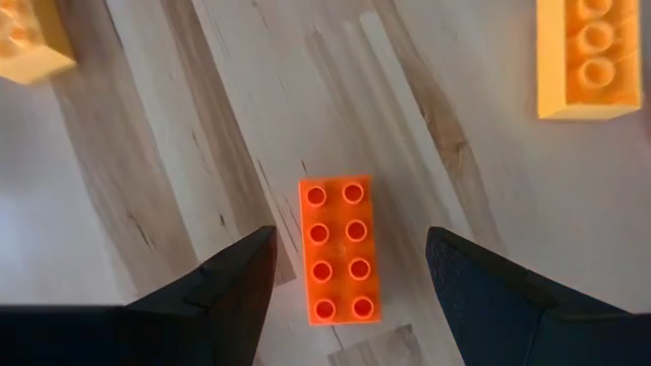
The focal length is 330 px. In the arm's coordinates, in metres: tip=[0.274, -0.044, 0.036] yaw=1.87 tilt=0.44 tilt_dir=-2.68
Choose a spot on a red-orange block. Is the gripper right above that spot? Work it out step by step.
Red-orange block: at (341, 249)
Spot straight below the gripper: (357, 239)
Error right in the picture ~ -0.007 m
Error up in the picture ~ -0.004 m
Picture right, in the arm's axes = (cos(yaw), sin(yaw)) = (cos(1.87), sin(1.87)) = (-0.295, 0.956)
Picture up, in the arm's axes = (-sin(yaw), cos(yaw)) = (-0.956, -0.295)
Move = error right * picture right + error up * picture up = -0.007 * (-0.295, 0.956) + (-0.004) * (-0.956, -0.295) = (0.006, -0.006) m
Goal = tip + move = (0.274, -0.044) + (0.006, -0.006) = (0.280, -0.050) m
Length of the move = sqrt(0.006**2 + (-0.006)**2) = 0.008 m
Lined up (within 0.02 m)? 0.008 < 0.02, so yes
